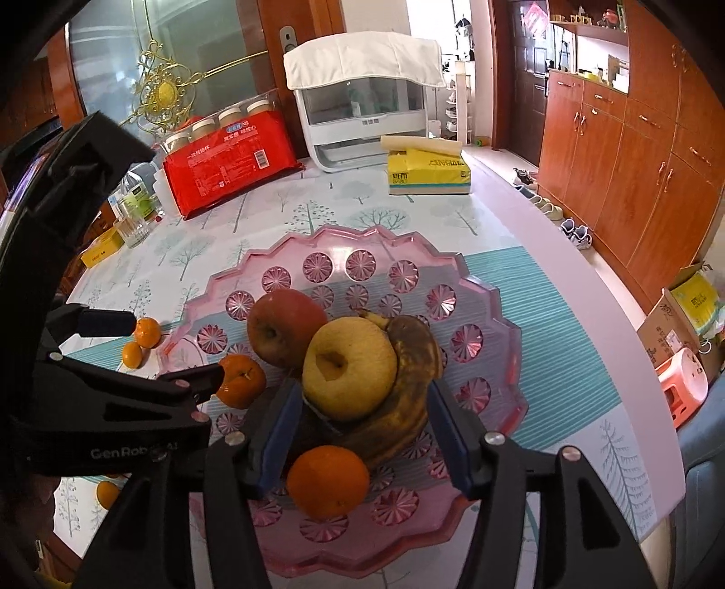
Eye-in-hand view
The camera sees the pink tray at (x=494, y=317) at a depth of 175 mm.
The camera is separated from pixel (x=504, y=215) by 362 mm.
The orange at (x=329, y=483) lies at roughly 122 mm from the camera.
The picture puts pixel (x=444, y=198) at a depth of 405 mm.
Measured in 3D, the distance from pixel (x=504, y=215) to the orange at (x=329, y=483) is 406 mm.
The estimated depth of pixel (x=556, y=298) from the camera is 255 mm.
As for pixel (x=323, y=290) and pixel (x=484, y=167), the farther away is pixel (x=484, y=167).
